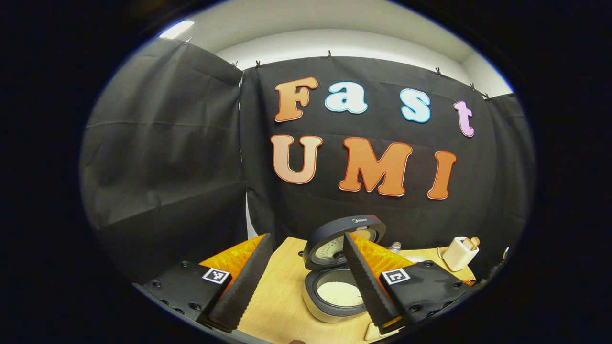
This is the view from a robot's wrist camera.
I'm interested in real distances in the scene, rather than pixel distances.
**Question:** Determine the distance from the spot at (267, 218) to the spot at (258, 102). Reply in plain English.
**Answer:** ~94.2 centimeters

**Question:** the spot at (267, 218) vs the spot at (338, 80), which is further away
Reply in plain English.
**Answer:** The spot at (267, 218).

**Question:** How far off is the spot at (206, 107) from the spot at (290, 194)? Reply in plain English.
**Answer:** Around 79.1 centimeters, point to point.

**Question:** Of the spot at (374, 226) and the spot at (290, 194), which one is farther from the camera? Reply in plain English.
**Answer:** It's the spot at (290, 194).

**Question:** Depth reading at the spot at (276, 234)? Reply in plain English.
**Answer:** 108.4 centimeters or so.

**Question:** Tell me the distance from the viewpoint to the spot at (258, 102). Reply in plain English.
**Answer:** Maybe 91.1 centimeters.

